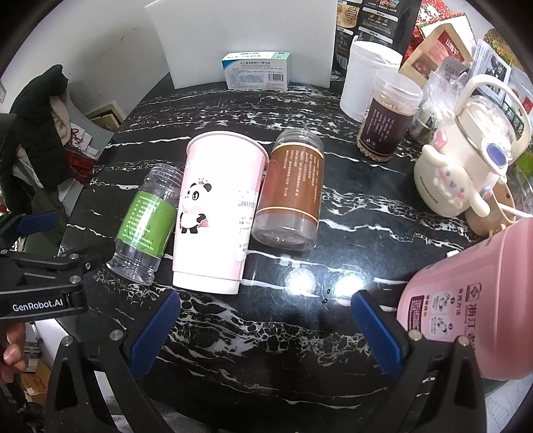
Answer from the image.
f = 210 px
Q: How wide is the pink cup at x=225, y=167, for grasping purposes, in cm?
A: My estimate is 6.6 centimeters.
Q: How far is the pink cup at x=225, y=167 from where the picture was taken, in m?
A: Somewhere near 0.165 meters.
